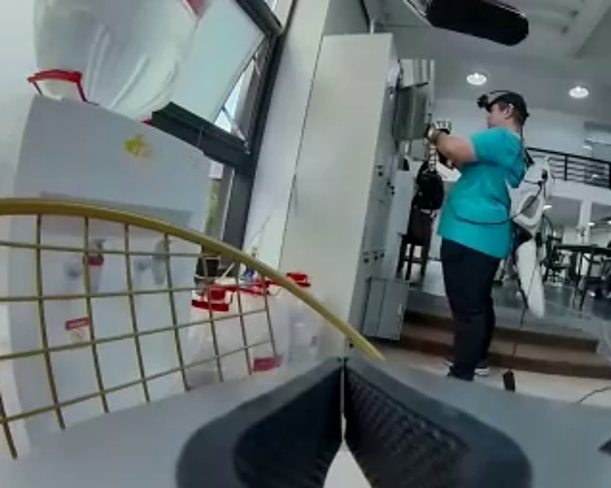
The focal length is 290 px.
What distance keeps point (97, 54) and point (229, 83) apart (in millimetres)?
1328

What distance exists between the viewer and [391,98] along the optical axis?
4.738 ft

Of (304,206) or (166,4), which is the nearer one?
(166,4)

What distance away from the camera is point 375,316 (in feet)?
6.139

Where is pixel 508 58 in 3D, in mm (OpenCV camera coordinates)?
(1799, -1650, 1925)

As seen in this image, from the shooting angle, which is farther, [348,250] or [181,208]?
[348,250]

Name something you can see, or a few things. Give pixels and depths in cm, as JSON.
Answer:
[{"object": "teal shirt", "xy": [481, 223], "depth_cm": 122.2}]

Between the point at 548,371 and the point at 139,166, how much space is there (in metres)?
2.411

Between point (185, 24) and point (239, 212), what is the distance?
1.233 m

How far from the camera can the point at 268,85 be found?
148.6 cm

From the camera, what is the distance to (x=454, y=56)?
2.120 m

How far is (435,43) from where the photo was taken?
214.7 centimetres

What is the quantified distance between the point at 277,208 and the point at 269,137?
396 mm

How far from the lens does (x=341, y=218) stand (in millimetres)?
1378

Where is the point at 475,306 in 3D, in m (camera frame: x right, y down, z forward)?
(0.833, 0.325, 1.291)

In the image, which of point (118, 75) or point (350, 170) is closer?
point (118, 75)

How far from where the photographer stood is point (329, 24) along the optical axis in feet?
4.719

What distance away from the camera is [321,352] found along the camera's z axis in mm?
1407
